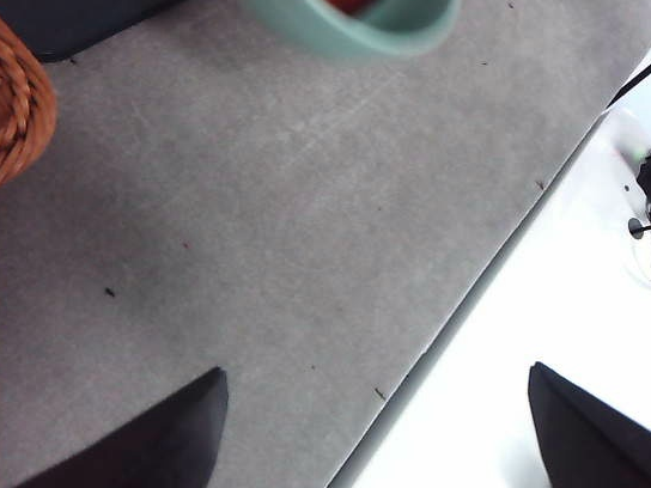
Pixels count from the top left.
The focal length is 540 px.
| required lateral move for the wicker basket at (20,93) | left |
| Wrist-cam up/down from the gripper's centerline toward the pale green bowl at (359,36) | up |
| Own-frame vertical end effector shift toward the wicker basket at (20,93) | up |
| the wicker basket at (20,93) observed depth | 211 millimetres |
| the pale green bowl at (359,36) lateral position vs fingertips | left by 10 millimetres |
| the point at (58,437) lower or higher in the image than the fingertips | lower |
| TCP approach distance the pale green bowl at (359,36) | 148 millimetres |
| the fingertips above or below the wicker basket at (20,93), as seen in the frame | below |
